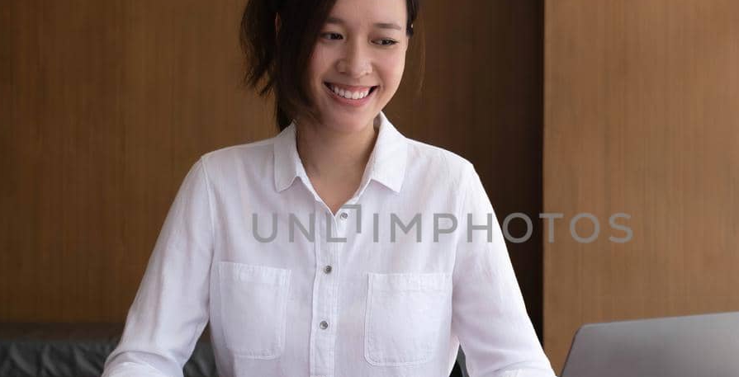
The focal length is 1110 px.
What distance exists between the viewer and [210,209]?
189 cm

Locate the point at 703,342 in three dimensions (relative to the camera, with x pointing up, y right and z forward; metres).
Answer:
(-0.16, 0.35, 1.15)

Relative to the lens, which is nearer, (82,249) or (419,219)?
(419,219)

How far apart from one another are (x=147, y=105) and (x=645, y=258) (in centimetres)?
181

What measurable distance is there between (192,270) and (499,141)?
2.20 metres

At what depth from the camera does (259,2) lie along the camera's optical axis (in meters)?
1.93

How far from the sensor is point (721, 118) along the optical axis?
3189 millimetres

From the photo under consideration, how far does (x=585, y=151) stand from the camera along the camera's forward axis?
3.27m

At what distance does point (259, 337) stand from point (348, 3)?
0.57m

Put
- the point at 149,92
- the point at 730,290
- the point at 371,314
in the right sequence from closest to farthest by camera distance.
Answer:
the point at 371,314 < the point at 730,290 < the point at 149,92

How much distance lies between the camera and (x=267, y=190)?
75.5 inches

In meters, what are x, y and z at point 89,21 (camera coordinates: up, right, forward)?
(0.58, -0.97, 3.95)

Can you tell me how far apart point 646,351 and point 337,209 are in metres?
0.88

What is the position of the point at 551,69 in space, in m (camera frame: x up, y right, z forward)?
(0.35, 0.54, 3.27)

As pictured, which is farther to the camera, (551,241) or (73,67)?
(73,67)

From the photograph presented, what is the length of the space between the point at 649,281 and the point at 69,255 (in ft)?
6.64

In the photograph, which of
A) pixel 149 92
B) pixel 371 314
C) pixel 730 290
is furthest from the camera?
pixel 149 92

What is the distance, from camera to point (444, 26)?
3.89 metres

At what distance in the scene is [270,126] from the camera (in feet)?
12.9

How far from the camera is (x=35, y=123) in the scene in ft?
13.0

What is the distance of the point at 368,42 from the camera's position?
183 centimetres

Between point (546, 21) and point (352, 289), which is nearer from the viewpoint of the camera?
point (352, 289)

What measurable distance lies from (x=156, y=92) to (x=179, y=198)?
212 centimetres
